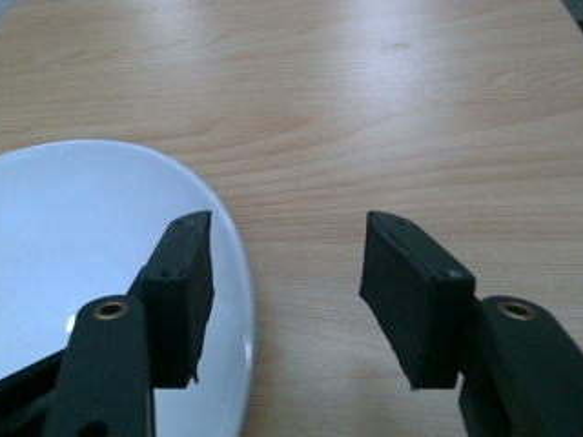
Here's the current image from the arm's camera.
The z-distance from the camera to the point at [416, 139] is 20 centimeters.
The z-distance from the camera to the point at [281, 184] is 19 centimeters.
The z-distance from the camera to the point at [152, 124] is 23 centimeters.
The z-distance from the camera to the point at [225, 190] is 20 centimeters.
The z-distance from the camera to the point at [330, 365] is 14 centimeters.
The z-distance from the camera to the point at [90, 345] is 6 centimeters.
